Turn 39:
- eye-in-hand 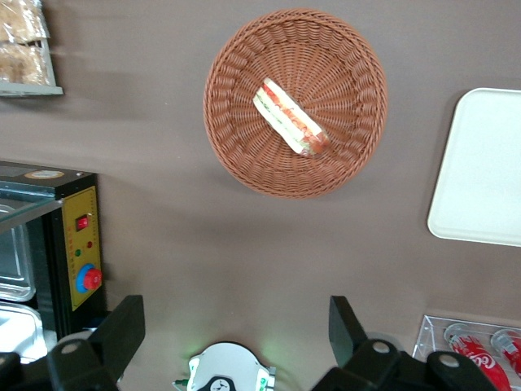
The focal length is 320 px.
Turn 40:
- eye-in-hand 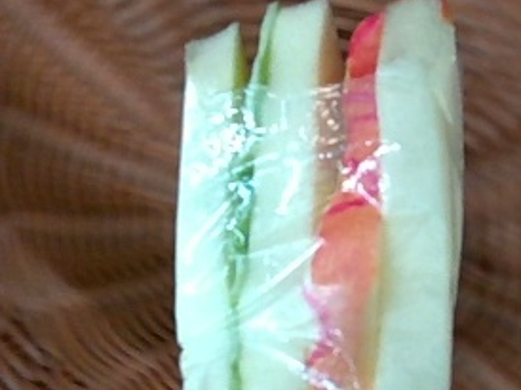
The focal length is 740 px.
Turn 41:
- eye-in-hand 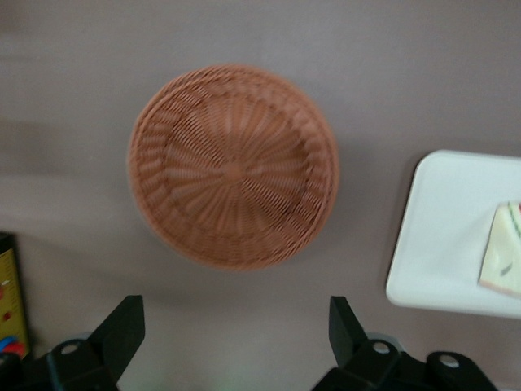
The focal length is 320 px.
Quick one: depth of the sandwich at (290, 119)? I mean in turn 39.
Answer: 0.468 m.
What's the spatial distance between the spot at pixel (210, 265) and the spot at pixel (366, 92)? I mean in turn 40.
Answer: 0.036 m.
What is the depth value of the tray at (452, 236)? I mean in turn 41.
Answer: 0.505 m.
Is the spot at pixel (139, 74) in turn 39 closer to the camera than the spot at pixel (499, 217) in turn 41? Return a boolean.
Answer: False
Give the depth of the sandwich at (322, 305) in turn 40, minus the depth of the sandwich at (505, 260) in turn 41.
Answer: -0.378 m.
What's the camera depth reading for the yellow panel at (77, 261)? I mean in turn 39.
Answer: 0.604 m.
